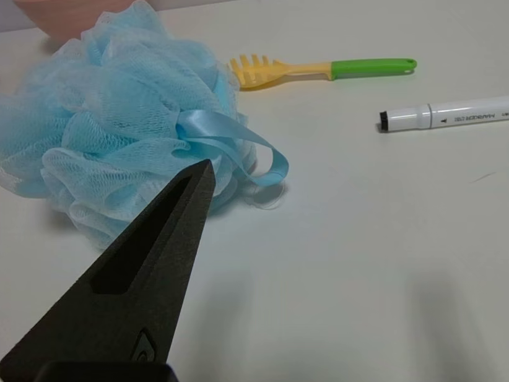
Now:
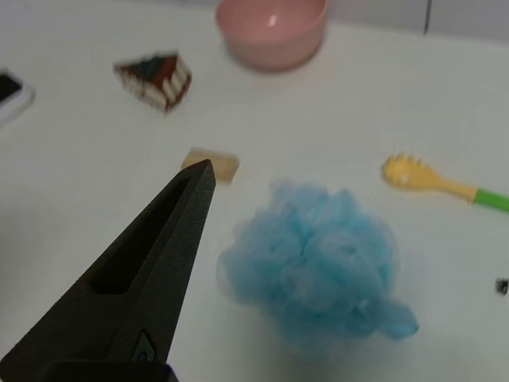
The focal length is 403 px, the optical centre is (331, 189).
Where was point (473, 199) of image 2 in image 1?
[330, 74]
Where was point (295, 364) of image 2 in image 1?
hidden
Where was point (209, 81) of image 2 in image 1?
[21, 73]
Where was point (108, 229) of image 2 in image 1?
out of view
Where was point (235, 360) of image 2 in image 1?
[41, 300]
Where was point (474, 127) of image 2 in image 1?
[319, 35]
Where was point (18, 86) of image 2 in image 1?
out of view
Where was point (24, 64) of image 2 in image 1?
out of view
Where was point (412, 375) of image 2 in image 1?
[299, 232]
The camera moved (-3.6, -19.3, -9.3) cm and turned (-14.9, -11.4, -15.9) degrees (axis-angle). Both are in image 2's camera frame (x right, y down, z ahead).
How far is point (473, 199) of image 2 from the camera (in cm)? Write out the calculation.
Match in image 1: (330, 74)
Lens distortion: small
Corrected for the turn = (330, 74) rotated by (14.9, 11.4, 15.9) degrees = (468, -39)
Parallax in y = -39 - 199 = -238 px
Pixels from centre = -39 - 189 = -228 px
Depth = (focal length × move down - pixels from centre × move ahead) / parallax = (403 × (-19.3) - (-228) × (-9.3)) / (-238) = (-7777.9 - 2120.4) / (-238) = -9898.3 / (-238) = 41.6 cm
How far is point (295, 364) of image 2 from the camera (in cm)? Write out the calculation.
Match in image 1: hidden, so can't triangulate
Estimated depth ≈ 34.9 cm
